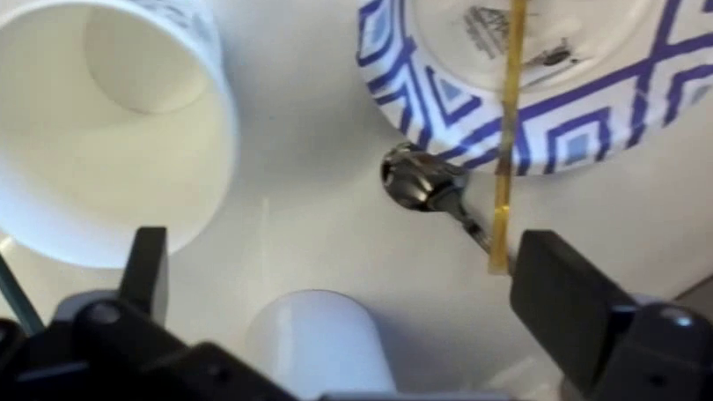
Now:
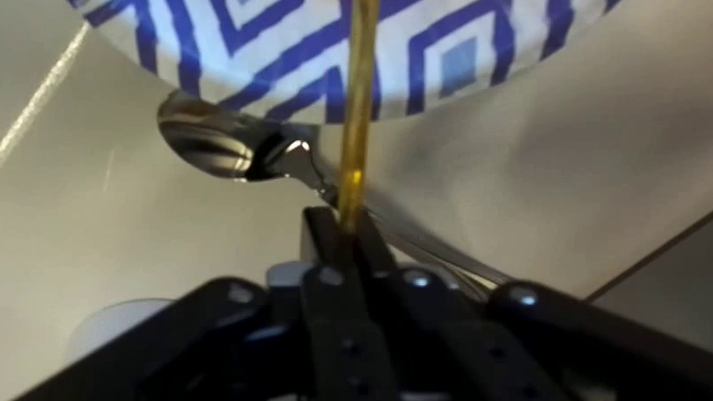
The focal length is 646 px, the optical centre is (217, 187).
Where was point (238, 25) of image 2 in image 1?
[448, 112]
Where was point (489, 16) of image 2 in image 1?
[595, 123]
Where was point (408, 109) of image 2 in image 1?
[544, 171]
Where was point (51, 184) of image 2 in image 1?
[286, 200]
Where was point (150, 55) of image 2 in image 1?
[406, 123]
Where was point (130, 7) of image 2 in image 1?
[402, 97]
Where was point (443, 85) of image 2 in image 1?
[567, 158]
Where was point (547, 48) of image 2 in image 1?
[629, 143]
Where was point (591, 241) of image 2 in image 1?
[639, 282]
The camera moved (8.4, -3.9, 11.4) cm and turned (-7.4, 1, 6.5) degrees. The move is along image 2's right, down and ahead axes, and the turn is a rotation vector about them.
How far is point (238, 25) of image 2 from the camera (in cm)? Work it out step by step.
Same point in image 1: (448, 112)
Lens distortion: small
With the camera's turn undone = (448, 112) rotated by (7.4, -1, -6.5) degrees = (426, 1)
Shift in x = 426 - 238 = 188 px
Pixels from centre = 426 - 217 = 209 px
Depth = (focal length · move right - pixels from centre · move ahead) / shift = (646 · 8.4 - 209 · 11.4) / 188 = (5426.4 - 2382.6) / 188 = 3043.8 / 188 = 16.2 cm
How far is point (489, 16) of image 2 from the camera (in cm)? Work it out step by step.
Same point in image 1: (595, 123)
Lens distortion: small
With the camera's turn undone = (595, 123) rotated by (7.4, -1, -6.5) degrees = (575, -4)
Shift in x = 575 - 489 = 86 px
Pixels from centre = 575 - 217 = 358 px
Depth = (focal length · move right - pixels from centre · move ahead) / shift = (646 · 8.4 - 358 · 11.4) / 86 = (5426.4 - 4081.2) / 86 = 1345.2 / 86 = 15.6 cm
